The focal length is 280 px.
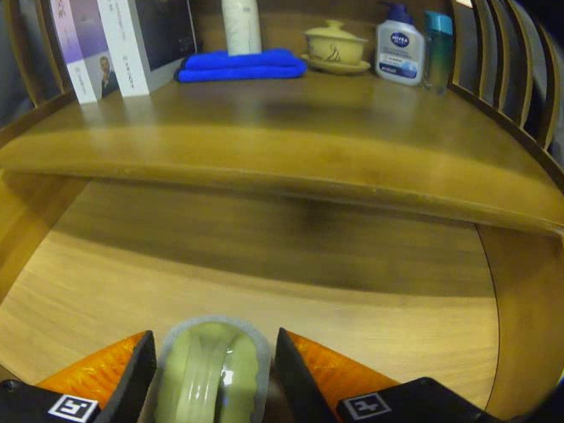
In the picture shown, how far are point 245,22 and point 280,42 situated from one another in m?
0.11

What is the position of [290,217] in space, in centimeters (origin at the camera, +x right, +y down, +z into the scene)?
(0.8, 0.6, 25.2)

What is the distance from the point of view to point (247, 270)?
210 mm

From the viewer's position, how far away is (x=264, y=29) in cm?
34.0

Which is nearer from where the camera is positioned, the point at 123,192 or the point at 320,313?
the point at 320,313

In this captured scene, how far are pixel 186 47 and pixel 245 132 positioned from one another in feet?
0.82

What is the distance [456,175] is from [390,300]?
115mm

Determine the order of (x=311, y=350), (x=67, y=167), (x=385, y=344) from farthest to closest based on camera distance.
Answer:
1. (x=385, y=344)
2. (x=67, y=167)
3. (x=311, y=350)

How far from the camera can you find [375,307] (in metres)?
0.19

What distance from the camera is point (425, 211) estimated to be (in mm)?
126

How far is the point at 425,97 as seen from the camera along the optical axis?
0.874 ft

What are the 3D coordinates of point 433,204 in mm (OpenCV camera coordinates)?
(76, -5, 124)

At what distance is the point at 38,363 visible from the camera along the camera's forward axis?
123mm

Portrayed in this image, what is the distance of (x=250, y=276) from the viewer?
20.6 cm

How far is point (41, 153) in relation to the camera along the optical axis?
15.5 centimetres

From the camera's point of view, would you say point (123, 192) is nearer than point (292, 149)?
No

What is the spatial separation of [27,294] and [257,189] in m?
0.24

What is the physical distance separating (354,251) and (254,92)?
17.8cm

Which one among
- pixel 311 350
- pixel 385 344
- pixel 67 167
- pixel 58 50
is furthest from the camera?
pixel 58 50

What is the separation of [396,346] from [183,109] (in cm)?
26.0

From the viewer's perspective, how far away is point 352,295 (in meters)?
0.20

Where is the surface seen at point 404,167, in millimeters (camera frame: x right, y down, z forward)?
(68, -27, 140)

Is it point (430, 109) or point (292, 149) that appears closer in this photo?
point (292, 149)
